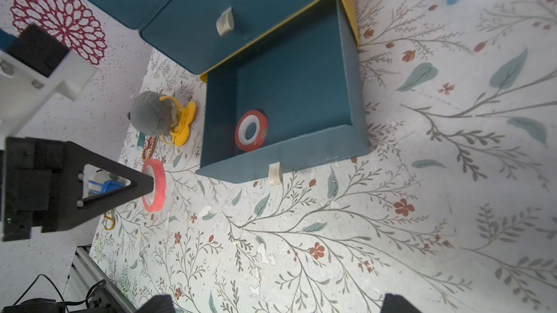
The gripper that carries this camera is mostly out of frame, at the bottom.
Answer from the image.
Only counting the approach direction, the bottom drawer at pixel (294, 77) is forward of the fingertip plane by 26.0 cm.
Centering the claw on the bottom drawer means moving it 2.0 cm right and 6.7 cm up.
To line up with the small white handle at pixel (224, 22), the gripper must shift left.
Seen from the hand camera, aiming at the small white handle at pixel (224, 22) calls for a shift up.
